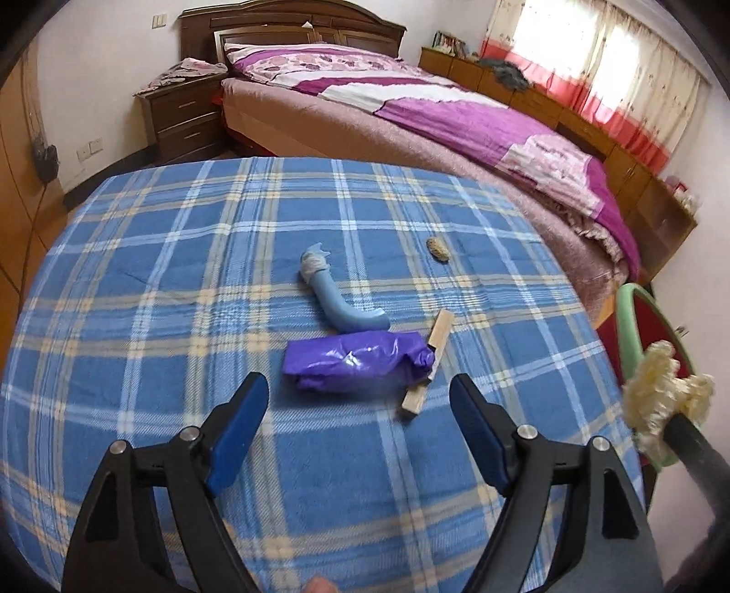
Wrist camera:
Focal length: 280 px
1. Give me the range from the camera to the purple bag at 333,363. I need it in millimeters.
about 133 millimeters
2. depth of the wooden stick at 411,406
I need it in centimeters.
about 13.9 centimeters
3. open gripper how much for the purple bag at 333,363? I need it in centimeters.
about 2.9 centimeters
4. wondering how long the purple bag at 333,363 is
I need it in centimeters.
about 7.4 centimeters
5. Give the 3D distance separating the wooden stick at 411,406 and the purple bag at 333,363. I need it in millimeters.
about 48 millimeters
